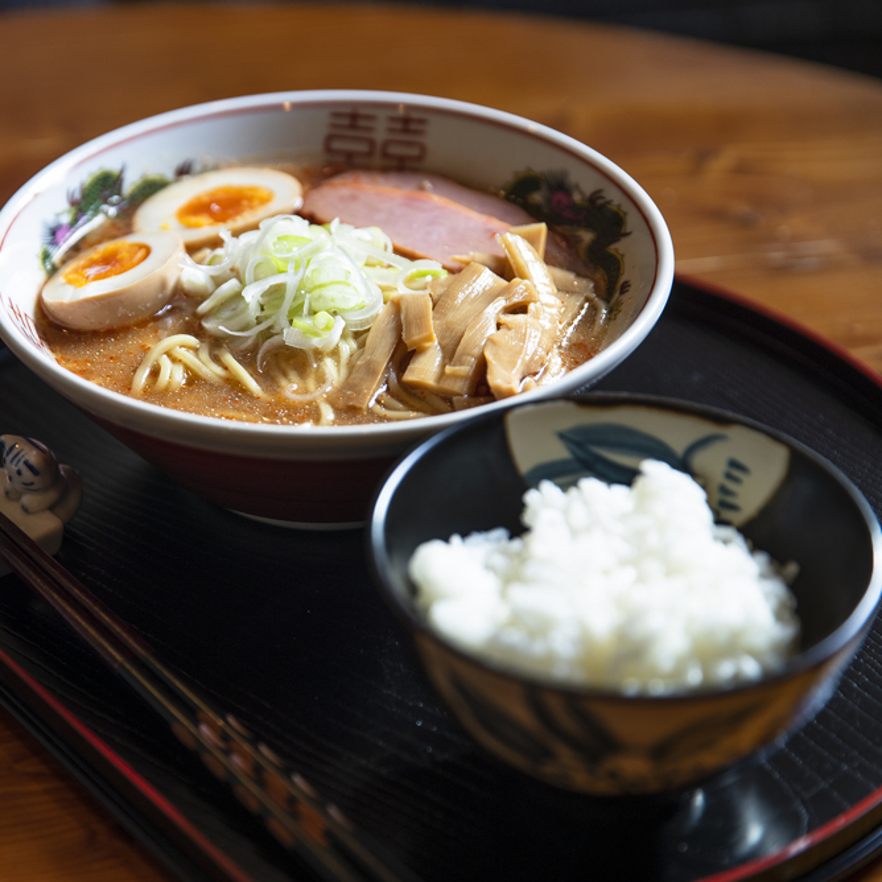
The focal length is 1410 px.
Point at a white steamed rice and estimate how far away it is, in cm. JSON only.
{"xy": [614, 590], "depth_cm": 31.1}
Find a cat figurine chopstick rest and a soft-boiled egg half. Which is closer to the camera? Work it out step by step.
Cat figurine chopstick rest: at (9, 494), depth ≈ 40.3 cm
Soft-boiled egg half: at (219, 203), depth ≈ 47.9 cm
Comparison: 40.3 < 47.9
Closer: cat figurine chopstick rest
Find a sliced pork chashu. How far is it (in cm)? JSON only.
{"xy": [439, 190], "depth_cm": 48.1}
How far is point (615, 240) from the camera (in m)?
0.427
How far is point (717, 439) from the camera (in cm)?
34.0
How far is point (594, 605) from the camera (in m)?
0.306
